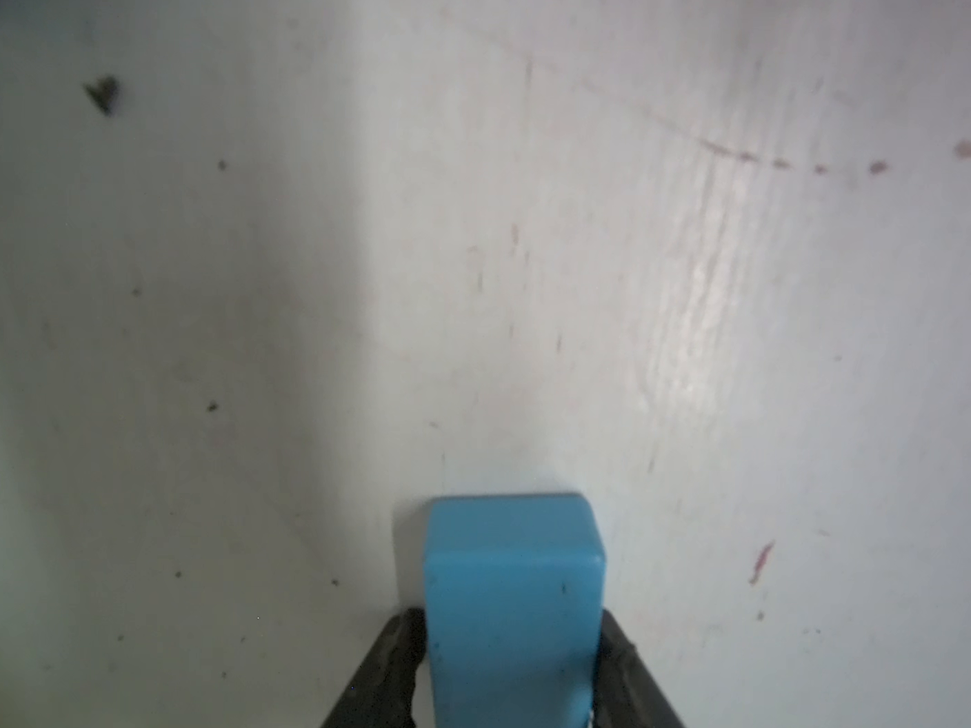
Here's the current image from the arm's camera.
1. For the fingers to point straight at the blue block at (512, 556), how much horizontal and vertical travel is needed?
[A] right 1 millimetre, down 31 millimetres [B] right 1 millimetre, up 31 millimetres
B
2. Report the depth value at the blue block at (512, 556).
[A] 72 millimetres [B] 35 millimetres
A
